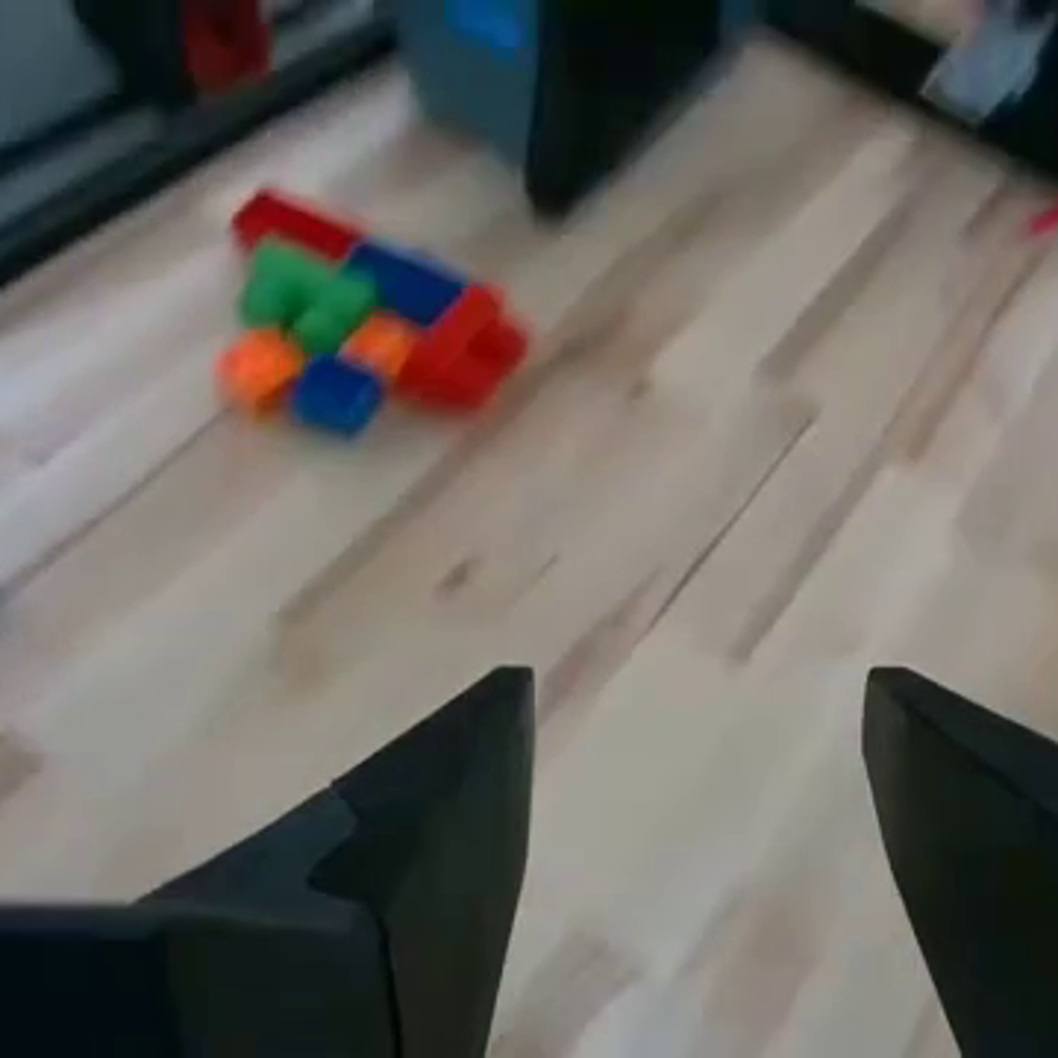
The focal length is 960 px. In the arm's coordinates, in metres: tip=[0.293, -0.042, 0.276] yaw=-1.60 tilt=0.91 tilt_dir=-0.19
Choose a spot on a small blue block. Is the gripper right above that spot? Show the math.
Small blue block: pixel (336, 392)
Where the gripper would land: (495, 986)
Offset right in the image ≈ -0.092 m
Offset up in the image ≈ 0.249 m
Image right, in the arm's axes = (cos(yaw), sin(yaw)) = (cos(-1.60), sin(-1.60)) = (-0.029, -1.000)
Image up, in the arm's axes = (-sin(yaw), cos(yaw)) = (1.000, -0.029)
Move = offset right · image right + offset up · image up = -0.092 · (-0.029, -1.000) + 0.249 · (1.000, -0.029) = (0.252, 0.085) m
Goal = tip + move = (0.293, -0.042) + (0.252, 0.085) = (0.545, 0.043) m
Length of the move = √(0.252² + 0.085²) = 0.266 m
Lined up (within 0.02 m)? 0.266 ≥ 0.02, so no
